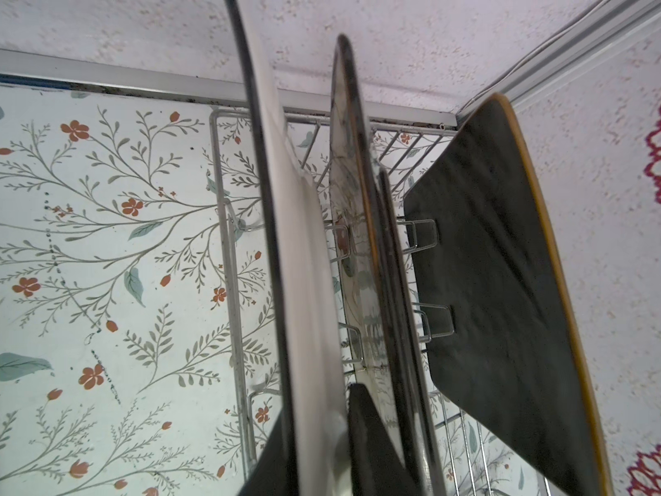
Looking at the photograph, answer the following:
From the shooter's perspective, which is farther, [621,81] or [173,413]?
[621,81]

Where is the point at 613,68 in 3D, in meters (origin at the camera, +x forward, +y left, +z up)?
(0.330, -0.341, 0.203)

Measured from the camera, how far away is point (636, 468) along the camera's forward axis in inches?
13.80

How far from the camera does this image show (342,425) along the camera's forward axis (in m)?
0.083

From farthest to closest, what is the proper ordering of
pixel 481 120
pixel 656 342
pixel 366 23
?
pixel 656 342
pixel 366 23
pixel 481 120

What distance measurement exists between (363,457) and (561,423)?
0.137 meters

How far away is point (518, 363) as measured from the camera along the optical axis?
0.584ft

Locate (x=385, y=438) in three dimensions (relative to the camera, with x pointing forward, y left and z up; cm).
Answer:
(7.0, -1.4, -4.4)

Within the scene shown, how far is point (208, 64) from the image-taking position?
302mm

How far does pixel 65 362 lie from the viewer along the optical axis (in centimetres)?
21.6

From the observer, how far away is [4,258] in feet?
0.690

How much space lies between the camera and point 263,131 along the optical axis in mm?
63

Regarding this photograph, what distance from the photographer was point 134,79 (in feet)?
0.891

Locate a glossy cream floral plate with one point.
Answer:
(354,265)

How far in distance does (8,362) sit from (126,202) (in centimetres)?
13.5

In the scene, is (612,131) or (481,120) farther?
(612,131)

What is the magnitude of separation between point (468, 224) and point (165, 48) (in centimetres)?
33.2

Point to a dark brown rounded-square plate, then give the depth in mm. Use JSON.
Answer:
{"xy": [486, 279], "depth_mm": 204}

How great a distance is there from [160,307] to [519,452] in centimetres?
28.7
